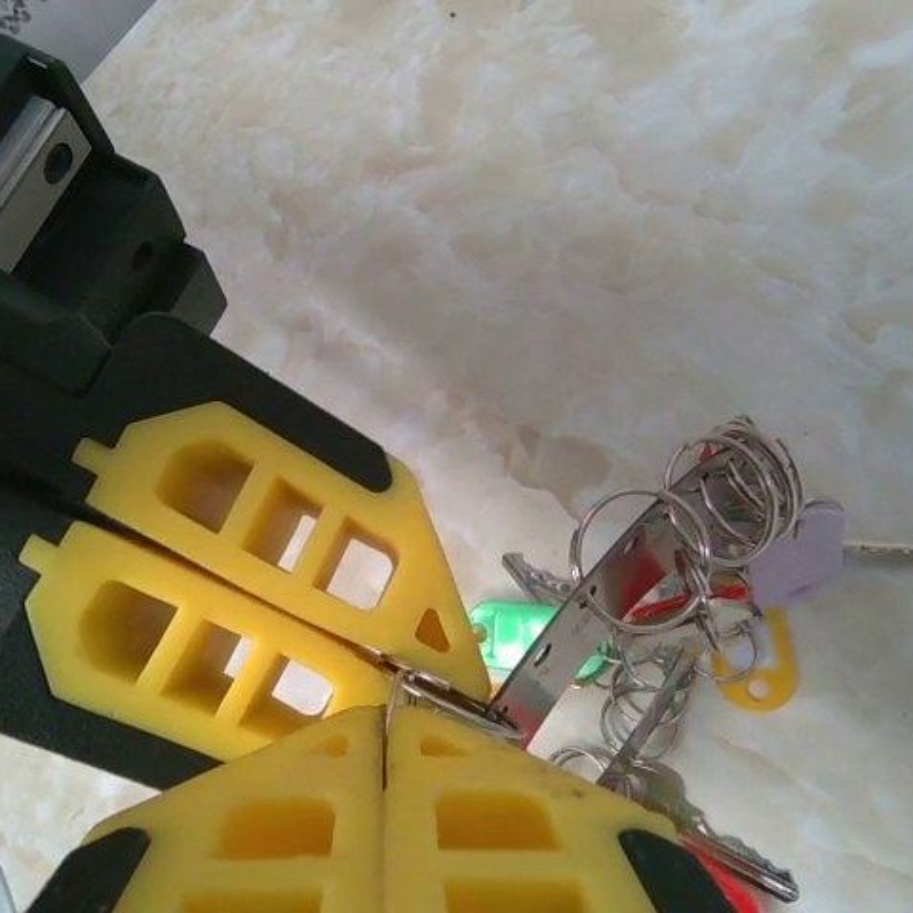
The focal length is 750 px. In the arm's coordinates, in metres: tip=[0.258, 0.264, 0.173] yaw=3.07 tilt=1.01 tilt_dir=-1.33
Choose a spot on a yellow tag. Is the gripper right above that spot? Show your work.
Yellow tag: pixel (769, 685)
Going straight down, the gripper lands at: (624, 809)
Error right in the image: about 0.046 m
Error up in the image: about 0.031 m
Image right, in the arm's axes = (cos(yaw), sin(yaw)) = (cos(3.07), sin(3.07)) = (-0.997, 0.072)
Image up, in the arm's axes = (-sin(yaw), cos(yaw)) = (-0.072, -0.997)
Move = error right * image right + error up * image up = 0.046 * (-0.997, 0.072) + 0.031 * (-0.072, -0.997) = (-0.048, -0.028) m
New position = tip + move = (0.258, 0.264) + (-0.048, -0.028) = (0.210, 0.236) m
Length of the move = sqrt((-0.048)^2 + (-0.028)^2) = 0.056 m
Lined up (within 0.02 m)? 0.056 >= 0.02, so no
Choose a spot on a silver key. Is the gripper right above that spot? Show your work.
Silver key: pixel (659, 788)
Going straight down, the gripper lands at: (624, 809)
Error right in the image: about 0.011 m
Error up in the image: about 0.005 m
Image right, in the arm's axes = (cos(yaw), sin(yaw)) = (cos(3.07), sin(3.07)) = (-0.997, 0.072)
Image up, in the arm's axes = (-sin(yaw), cos(yaw)) = (-0.072, -0.997)
Move = error right * image right + error up * image up = 0.011 * (-0.997, 0.072) + 0.005 * (-0.072, -0.997) = (-0.011, -0.004) m
New position = tip + move = (0.258, 0.264) + (-0.011, -0.004) = (0.247, 0.260) m
Length of the move = sqrt((-0.011)^2 + (-0.004)^2) = 0.012 m
Lined up (within 0.02 m)? 0.012 < 0.02, so yes
